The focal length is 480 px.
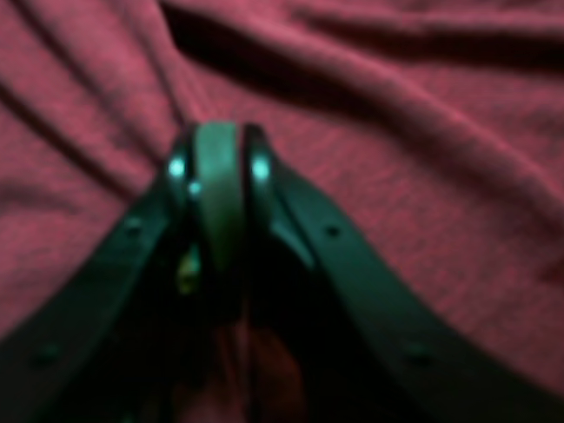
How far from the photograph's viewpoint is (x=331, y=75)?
0.478 ft

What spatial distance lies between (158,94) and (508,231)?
10.9cm

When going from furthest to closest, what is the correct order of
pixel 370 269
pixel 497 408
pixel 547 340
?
pixel 547 340
pixel 370 269
pixel 497 408

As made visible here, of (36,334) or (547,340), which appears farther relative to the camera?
(547,340)

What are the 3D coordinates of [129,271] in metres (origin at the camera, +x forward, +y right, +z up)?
(0.073, -0.024, -0.009)

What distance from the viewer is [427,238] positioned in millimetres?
146

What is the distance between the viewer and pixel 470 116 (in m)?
0.154

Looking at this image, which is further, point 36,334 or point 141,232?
point 141,232

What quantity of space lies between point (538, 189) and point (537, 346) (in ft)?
0.142

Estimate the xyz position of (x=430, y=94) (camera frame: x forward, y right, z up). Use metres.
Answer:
(0.151, 0.045, 0.036)

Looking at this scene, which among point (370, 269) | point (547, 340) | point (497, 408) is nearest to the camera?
point (497, 408)

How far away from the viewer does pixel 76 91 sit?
0.140m

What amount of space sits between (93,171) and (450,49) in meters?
0.117

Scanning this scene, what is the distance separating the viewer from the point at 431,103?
14.8 cm

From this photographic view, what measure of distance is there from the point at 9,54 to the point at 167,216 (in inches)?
3.82

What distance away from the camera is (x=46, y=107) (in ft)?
0.446

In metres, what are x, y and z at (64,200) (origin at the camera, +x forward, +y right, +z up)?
(0.132, -0.063, 0.003)

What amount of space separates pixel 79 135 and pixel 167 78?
0.031m

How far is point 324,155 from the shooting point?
0.482 ft

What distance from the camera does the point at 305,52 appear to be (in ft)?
0.473

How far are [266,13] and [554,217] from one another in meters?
0.105

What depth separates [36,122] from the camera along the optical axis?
5.36 inches
